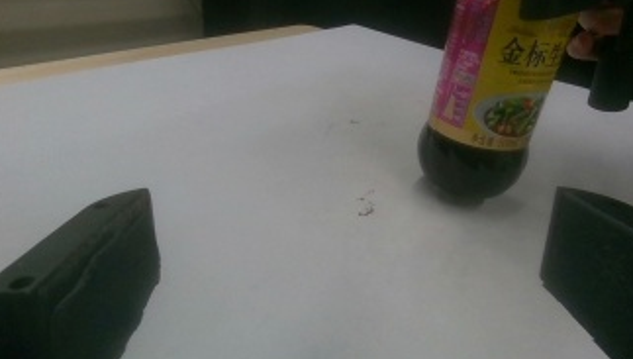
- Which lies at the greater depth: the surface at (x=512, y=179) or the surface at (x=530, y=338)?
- The surface at (x=512, y=179).
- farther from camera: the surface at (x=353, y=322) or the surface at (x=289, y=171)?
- The surface at (x=289, y=171).
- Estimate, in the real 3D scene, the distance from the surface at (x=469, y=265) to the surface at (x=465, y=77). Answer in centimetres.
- 10.3 centimeters.
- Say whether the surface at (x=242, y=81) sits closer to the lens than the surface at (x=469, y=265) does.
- No.
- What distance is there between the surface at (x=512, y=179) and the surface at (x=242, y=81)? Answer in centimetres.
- 26.8 centimeters.
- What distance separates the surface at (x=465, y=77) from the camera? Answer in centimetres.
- 23.6 centimeters.
